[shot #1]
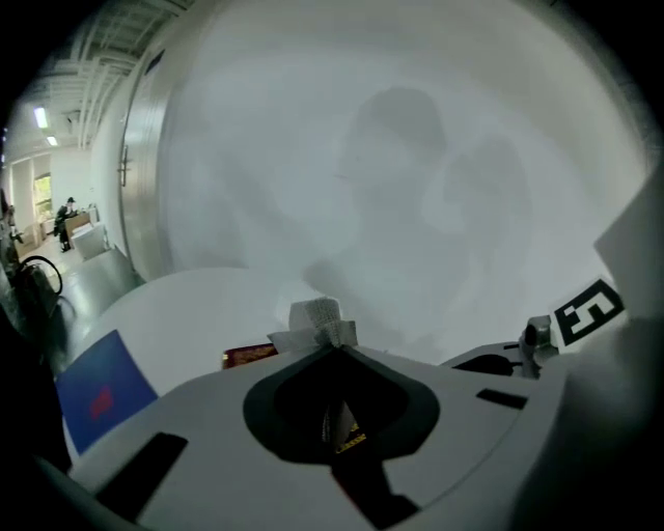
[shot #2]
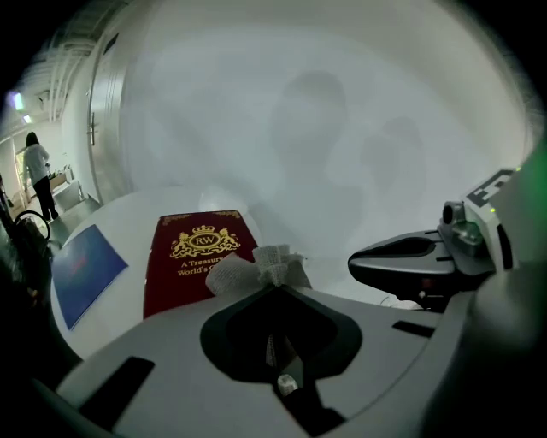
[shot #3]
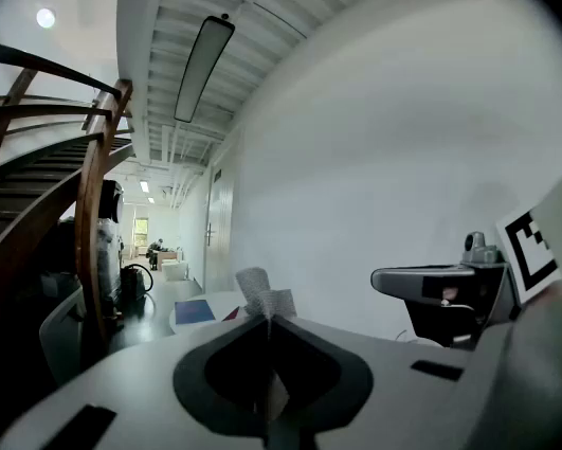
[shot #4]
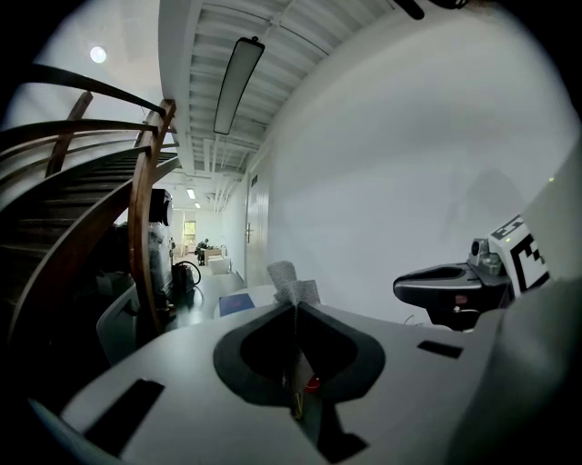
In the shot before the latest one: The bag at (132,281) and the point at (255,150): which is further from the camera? The bag at (132,281)
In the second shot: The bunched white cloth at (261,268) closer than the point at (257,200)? Yep
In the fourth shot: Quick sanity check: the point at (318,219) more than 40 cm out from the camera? Yep
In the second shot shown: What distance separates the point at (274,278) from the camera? 10.7 cm
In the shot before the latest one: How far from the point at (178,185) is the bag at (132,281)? 253.4 cm
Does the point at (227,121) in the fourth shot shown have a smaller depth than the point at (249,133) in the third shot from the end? Nope
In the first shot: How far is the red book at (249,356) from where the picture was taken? 14.8 cm
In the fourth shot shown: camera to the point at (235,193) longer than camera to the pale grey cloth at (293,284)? Yep
